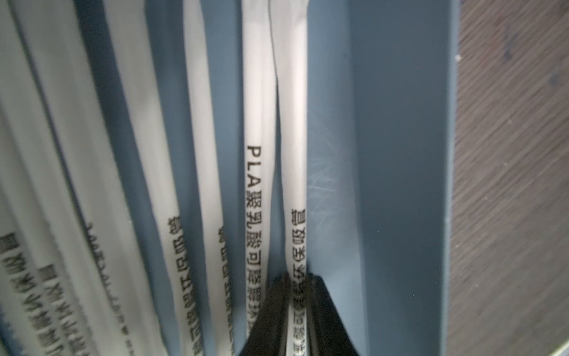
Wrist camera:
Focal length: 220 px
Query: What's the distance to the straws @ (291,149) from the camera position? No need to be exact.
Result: around 8cm
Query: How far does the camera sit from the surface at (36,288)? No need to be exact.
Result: around 8cm
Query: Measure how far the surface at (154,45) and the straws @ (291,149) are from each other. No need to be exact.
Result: around 5cm
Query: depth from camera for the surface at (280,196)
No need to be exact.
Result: around 9cm
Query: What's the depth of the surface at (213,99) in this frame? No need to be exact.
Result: around 7cm
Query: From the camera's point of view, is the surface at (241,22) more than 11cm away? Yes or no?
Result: no
